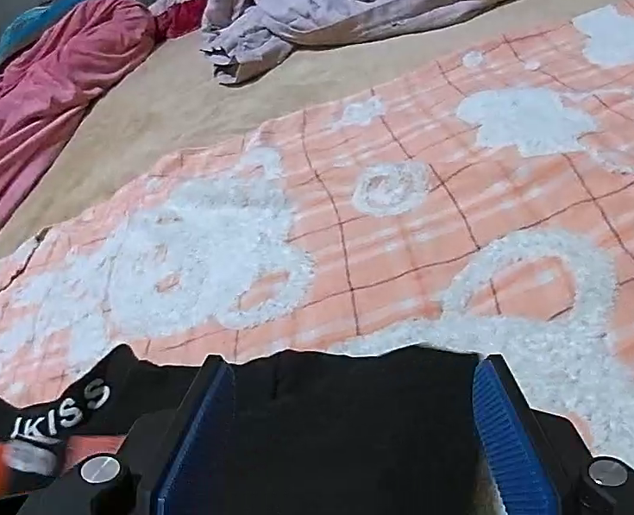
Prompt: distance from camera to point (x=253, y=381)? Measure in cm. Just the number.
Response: 28.1

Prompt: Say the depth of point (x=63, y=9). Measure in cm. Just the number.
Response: 161.0

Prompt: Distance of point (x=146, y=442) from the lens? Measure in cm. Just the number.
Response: 8.6

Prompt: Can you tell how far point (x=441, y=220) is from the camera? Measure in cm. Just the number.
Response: 34.1

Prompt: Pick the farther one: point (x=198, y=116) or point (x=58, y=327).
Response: point (x=198, y=116)

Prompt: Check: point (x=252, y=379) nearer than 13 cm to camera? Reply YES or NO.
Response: NO

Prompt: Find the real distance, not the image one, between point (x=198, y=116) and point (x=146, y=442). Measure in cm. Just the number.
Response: 73.0

